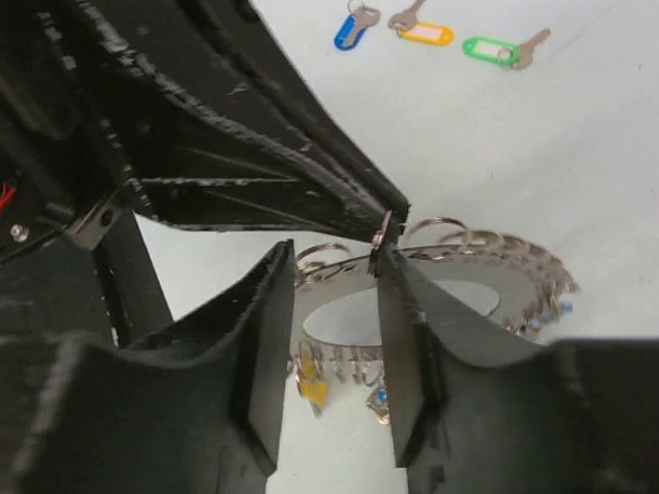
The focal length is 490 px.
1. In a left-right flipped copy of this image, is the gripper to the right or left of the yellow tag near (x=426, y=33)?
right
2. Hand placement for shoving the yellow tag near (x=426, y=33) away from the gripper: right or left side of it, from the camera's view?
left
